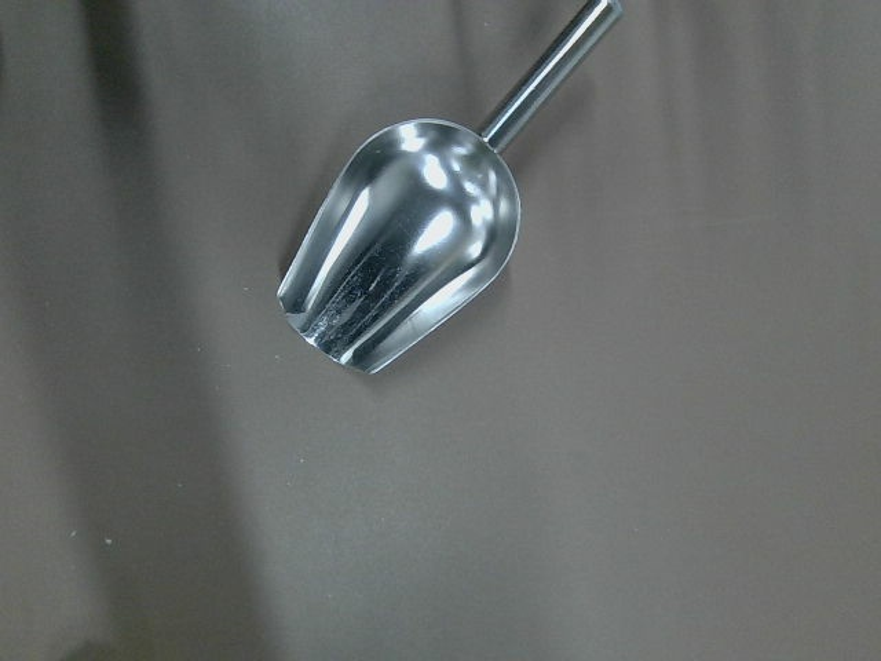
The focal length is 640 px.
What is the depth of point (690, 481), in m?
0.41
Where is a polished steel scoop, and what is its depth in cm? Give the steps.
Position in the image: (399, 248)
Edge pixels: (384, 129), (520, 205)
Span in pixels = sqrt((520 - 384)^2 + (205 - 129)^2) = 156 px
Real span ≈ 8.0 cm
Distance from the camera = focal length * real span / span in pixels = 640 * 8.0 / 156 = 32.8 cm
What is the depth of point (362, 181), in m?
0.34
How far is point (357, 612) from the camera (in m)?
0.40
